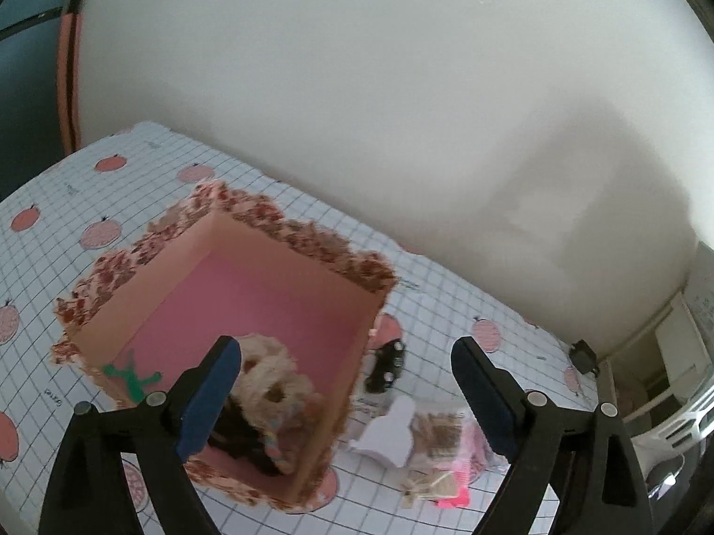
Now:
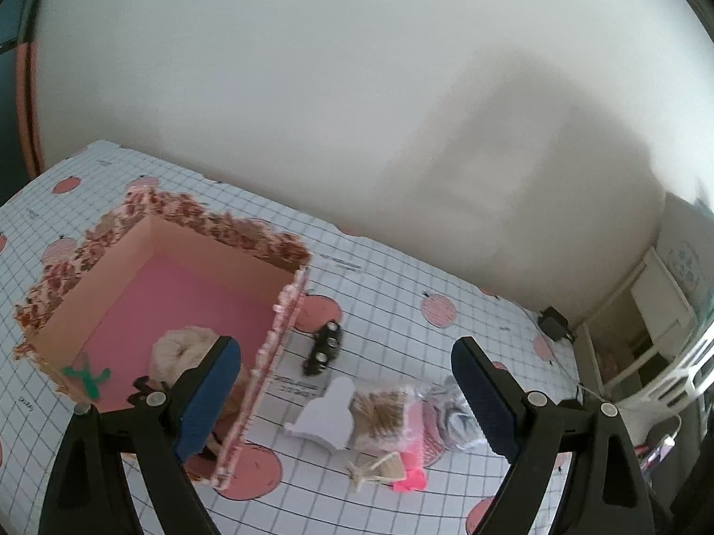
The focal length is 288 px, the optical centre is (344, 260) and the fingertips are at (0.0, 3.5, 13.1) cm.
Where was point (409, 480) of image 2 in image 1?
[458, 498]
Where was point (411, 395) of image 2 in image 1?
[467, 418]
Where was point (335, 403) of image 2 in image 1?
[396, 422]
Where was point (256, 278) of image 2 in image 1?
[331, 293]
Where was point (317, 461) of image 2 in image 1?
[373, 477]
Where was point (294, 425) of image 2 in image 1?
[358, 442]
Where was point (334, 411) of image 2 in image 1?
[395, 430]
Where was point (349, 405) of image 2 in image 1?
[409, 424]
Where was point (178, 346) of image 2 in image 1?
[247, 356]
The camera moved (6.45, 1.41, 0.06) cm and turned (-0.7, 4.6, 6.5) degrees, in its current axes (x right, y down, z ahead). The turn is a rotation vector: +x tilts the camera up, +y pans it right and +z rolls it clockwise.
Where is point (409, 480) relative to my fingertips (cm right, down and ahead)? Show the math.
Match in image 1: (458, 498)
Lens distortion: too large to triangulate
Depth ≈ 22.7 cm
Right of the camera ≈ 6.6 cm
Down from the camera ≈ 22.7 cm
Offset = (right, down, depth) − fingertips = (6.6, 22.7, 22.7) − (0.0, 3.5, 13.1) = (6.6, 19.2, 9.6) cm
Would closing now pinch that exact spot? no
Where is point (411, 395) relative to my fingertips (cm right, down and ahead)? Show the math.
Match in image 1: (467, 418)
Lens distortion: too large to triangulate
Depth ≈ 28.5 cm
Right of the camera ≈ 7.3 cm
Down from the camera ≈ 14.9 cm
Offset = (right, down, depth) − fingertips = (7.3, 14.9, 28.5) − (0.0, 3.5, 13.1) = (7.3, 11.4, 15.4) cm
Would closing now pinch that exact spot? no
